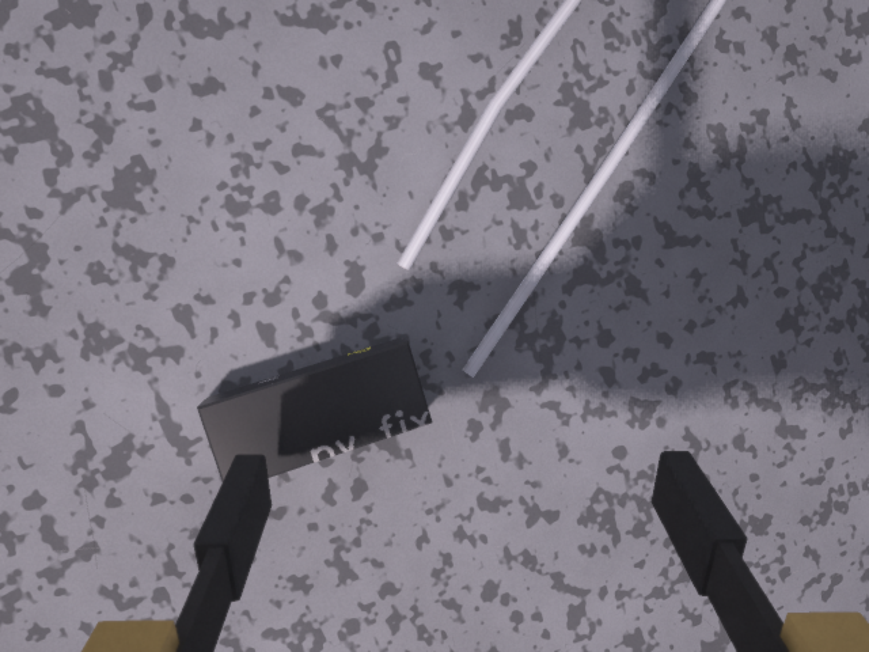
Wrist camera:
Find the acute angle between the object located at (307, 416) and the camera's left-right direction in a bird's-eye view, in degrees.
about 16°

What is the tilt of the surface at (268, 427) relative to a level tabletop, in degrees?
about 0°

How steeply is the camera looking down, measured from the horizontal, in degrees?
about 79°

